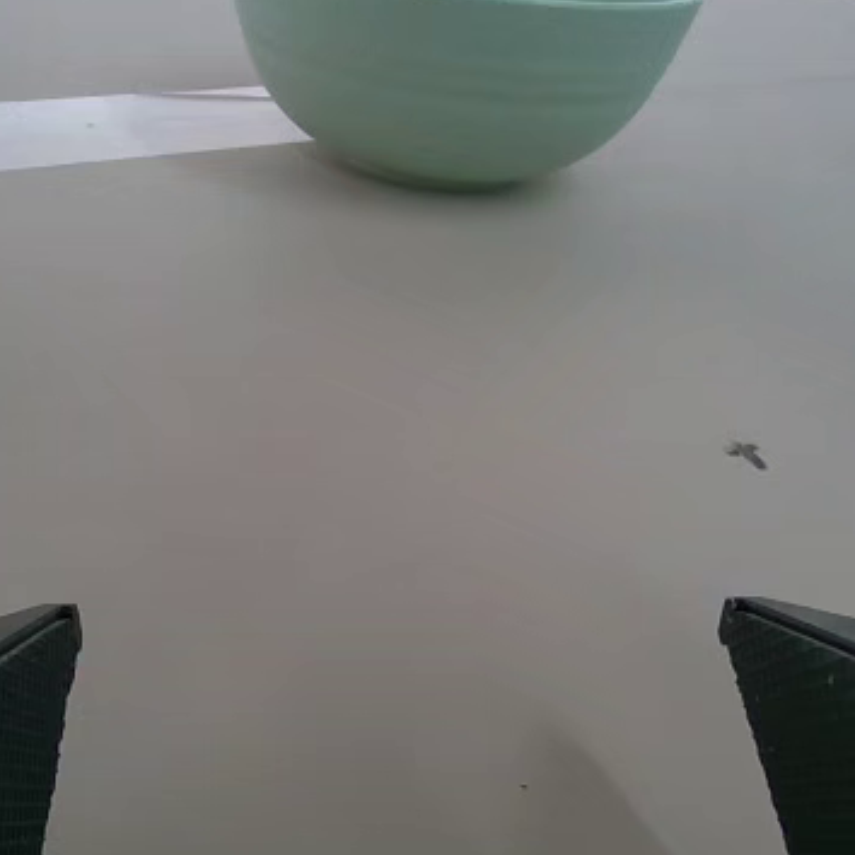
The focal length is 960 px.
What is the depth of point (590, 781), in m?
0.126
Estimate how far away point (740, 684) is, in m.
0.101
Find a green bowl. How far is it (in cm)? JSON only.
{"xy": [462, 71], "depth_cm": 25.1}
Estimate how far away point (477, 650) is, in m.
0.143
